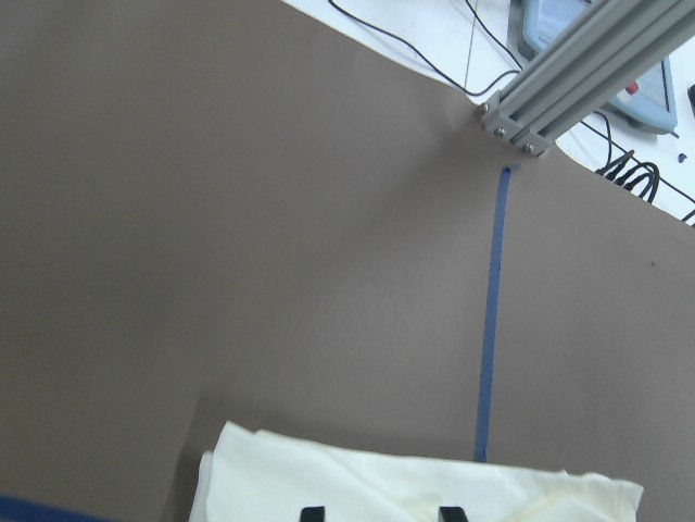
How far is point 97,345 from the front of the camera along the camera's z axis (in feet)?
0.86

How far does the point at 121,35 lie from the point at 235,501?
0.30 meters

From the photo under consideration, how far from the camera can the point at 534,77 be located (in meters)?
0.41

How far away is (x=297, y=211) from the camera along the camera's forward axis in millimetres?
345

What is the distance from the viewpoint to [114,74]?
1.072 feet

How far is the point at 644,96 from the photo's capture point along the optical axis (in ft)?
2.56

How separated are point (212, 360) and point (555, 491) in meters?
0.25

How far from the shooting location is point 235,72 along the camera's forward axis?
0.37 metres

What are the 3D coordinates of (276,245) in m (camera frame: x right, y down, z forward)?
(-0.047, -0.012, 0.329)

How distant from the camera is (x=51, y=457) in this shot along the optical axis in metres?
0.24

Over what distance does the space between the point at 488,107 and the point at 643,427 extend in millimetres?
299

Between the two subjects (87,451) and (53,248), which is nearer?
(87,451)

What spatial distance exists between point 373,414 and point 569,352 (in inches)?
7.33

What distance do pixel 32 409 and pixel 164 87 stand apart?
0.701ft

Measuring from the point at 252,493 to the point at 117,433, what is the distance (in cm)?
7.5

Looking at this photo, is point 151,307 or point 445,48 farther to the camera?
point 445,48

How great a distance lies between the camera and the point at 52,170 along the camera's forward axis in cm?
28.7

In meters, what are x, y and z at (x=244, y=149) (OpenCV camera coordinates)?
(-0.071, -0.078, 0.346)

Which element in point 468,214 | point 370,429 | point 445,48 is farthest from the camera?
point 445,48

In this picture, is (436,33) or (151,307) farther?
(436,33)

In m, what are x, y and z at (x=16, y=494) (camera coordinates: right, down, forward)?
(-0.149, 0.103, 0.225)

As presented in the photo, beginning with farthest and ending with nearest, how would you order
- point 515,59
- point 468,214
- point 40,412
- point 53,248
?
point 515,59 > point 468,214 > point 53,248 > point 40,412

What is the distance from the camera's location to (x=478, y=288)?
387mm
